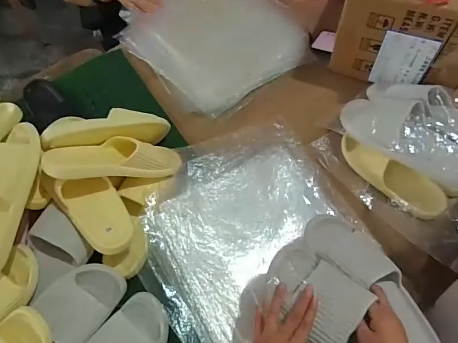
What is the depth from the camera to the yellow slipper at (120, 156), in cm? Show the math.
Edges: (40, 159), (180, 156)
Real span across the line of sight ≈ 26.9 cm
Apparent span = √((180 − 40)² + (159 − 156)²) = 140 px
Focal length ≈ 350 px
Distance = focal length × real span ÷ apparent span = 350 × 26.9 ÷ 140 = 67.2 cm
